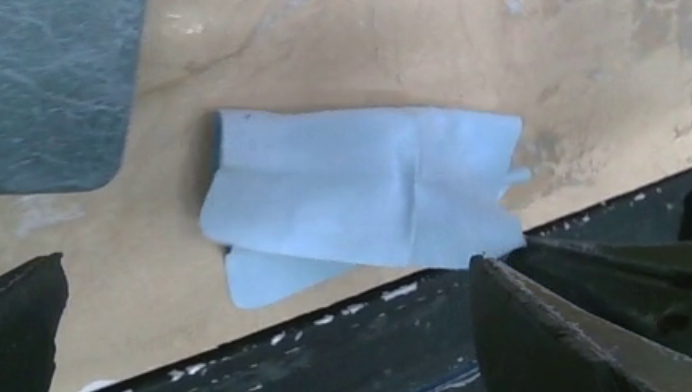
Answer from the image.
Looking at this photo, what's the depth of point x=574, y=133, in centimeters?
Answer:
32.0 cm
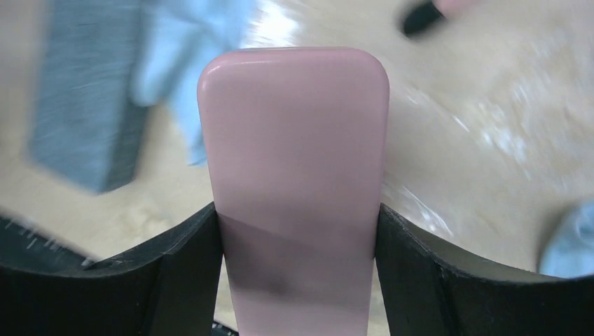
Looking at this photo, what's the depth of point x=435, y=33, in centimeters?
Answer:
18.1 cm
